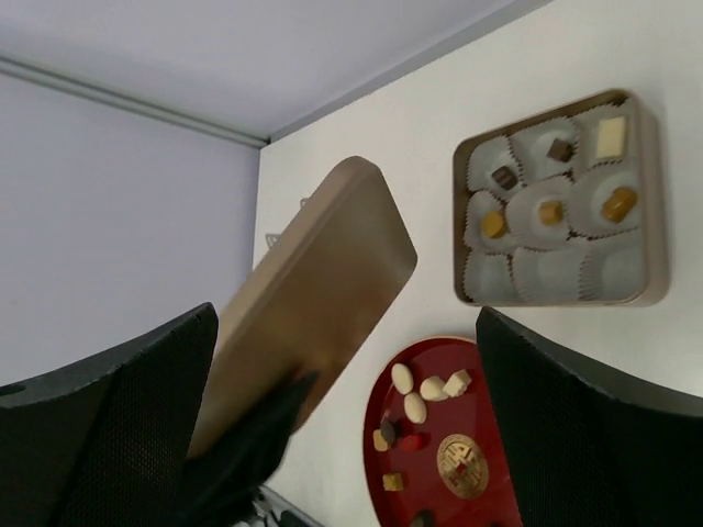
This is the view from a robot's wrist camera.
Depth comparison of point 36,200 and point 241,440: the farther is point 36,200.
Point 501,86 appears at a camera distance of 20.0 inches.
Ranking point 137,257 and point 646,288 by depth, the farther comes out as point 137,257.
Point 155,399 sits 4.1 inches from the camera.
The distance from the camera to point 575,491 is 3.3 inches.
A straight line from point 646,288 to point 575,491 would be 12.1 inches long.
